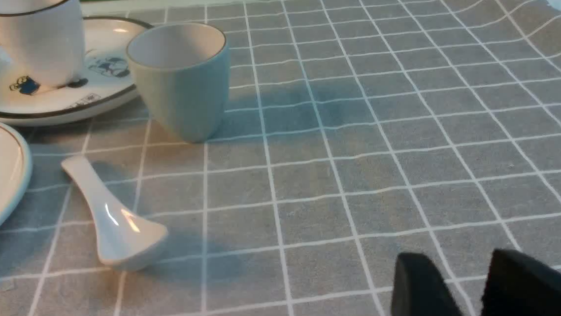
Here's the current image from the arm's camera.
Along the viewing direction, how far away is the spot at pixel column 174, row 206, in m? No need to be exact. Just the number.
0.31
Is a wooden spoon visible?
no
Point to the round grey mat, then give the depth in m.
not found
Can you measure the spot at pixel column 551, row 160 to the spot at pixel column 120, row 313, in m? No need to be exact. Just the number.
0.31
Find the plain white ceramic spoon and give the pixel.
column 112, row 220
